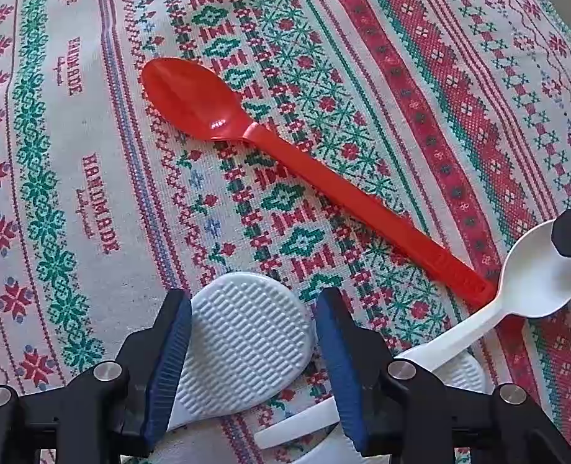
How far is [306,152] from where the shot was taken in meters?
0.144

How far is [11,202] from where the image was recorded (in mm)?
130

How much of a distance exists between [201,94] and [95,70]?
0.054 meters

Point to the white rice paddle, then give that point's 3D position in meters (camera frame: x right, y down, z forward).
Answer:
(247,342), at (-0.012, 0.038, 0.126)

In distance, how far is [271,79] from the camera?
148 millimetres

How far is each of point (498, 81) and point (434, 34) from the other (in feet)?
0.131

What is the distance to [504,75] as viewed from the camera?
6.28 inches

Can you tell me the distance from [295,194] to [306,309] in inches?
1.66

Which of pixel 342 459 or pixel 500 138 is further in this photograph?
pixel 500 138

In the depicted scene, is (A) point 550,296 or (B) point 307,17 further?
(B) point 307,17

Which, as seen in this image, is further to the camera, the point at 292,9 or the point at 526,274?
the point at 292,9

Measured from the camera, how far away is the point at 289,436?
12.3 centimetres

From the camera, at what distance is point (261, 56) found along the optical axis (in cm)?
15.0

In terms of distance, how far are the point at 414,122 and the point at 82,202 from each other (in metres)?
0.139

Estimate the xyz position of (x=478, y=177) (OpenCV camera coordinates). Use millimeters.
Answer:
(82, -21, 147)

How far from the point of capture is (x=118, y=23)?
14.9 centimetres

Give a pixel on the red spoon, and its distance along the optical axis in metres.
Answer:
[285, 162], 0.134 metres

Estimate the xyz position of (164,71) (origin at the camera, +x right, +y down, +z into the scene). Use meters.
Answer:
(-0.046, -0.061, 0.132)

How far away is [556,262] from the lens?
0.133 meters
